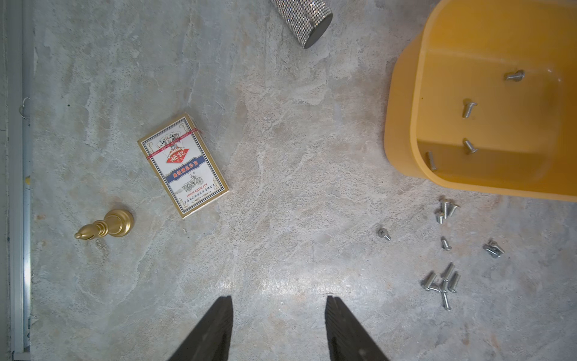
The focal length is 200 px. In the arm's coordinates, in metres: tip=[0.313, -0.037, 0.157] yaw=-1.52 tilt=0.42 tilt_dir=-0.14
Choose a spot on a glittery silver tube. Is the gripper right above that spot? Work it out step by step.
Glittery silver tube: pixel (307, 15)
Where the gripper would land: (272, 225)
Gap right in the image ≈ 0.034 m
Gap up in the image ≈ 0.196 m
Image right, in the arm's axes = (cos(yaw), sin(yaw)) = (cos(-1.52), sin(-1.52)) = (0.051, -0.999)
Image up, in the arm's axes = (-sin(yaw), cos(yaw)) = (0.999, 0.051)
Move = gap right × image right + gap up × image up = 0.034 × (0.051, -0.999) + 0.196 × (0.999, 0.051) = (0.198, -0.024) m
Goal = tip + move = (0.313, -0.037) + (0.198, -0.024) = (0.511, -0.061) m
Distance to move = √(0.198² + (-0.024)²) = 0.199 m
Lined up (within 0.02 m)? 0.199 ≥ 0.02, so no
